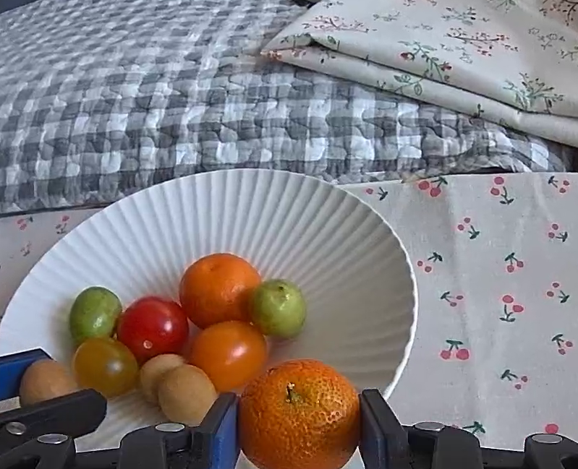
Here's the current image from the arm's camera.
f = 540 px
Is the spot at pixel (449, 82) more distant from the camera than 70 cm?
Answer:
no
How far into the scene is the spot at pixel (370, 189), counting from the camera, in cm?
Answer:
33.8 cm
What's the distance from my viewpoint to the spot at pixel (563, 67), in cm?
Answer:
36.8 cm
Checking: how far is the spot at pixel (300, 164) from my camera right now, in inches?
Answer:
14.1 in
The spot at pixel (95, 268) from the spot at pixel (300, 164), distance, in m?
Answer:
0.148 m
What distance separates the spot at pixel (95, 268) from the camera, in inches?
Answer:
12.0 in
